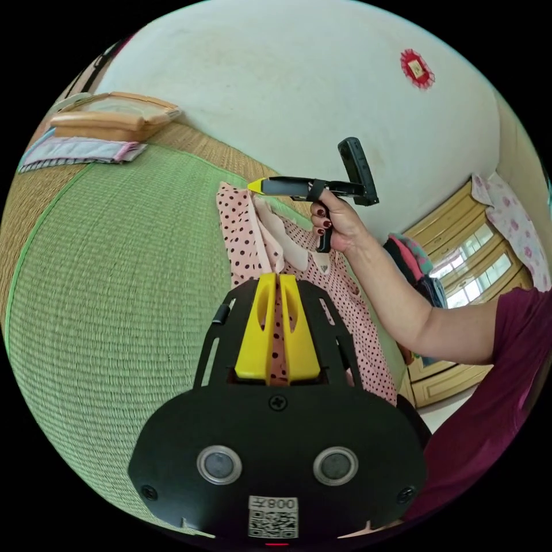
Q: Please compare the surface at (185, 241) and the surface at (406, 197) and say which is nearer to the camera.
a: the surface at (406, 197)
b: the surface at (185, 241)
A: b: the surface at (185, 241)
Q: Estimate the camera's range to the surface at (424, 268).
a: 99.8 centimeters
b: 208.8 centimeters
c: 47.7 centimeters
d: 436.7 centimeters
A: a: 99.8 centimeters
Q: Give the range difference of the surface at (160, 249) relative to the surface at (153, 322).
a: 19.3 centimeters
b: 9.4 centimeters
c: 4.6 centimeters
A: c: 4.6 centimeters
